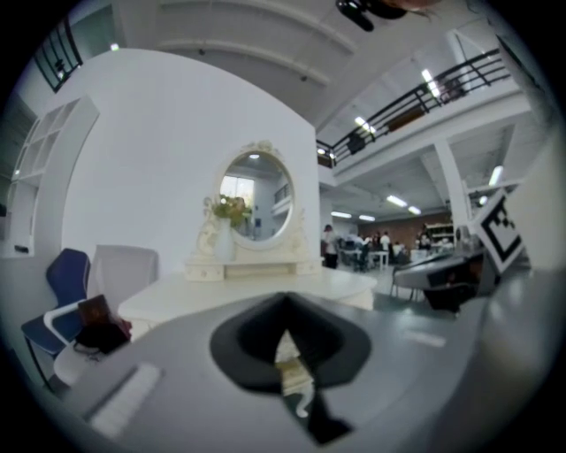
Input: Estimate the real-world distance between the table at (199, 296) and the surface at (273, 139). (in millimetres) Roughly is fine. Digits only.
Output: 1002
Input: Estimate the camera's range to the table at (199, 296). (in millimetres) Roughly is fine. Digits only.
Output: 366
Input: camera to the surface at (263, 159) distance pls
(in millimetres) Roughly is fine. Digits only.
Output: 816
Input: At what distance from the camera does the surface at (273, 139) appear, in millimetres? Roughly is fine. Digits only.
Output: 846
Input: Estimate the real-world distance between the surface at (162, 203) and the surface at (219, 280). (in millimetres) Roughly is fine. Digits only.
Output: 515
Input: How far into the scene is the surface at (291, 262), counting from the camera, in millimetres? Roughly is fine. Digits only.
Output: 693
